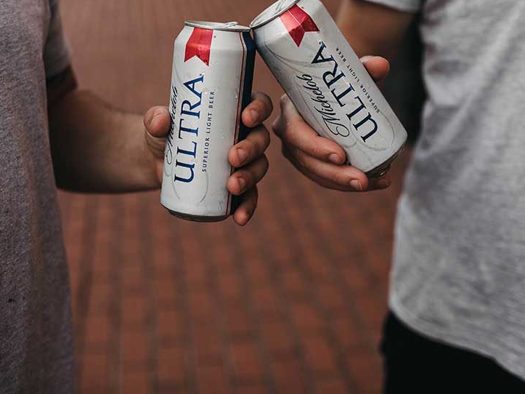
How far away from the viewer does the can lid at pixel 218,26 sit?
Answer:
Roughly 76.2 cm.
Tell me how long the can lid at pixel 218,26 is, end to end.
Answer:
Approximately 5.4 cm.
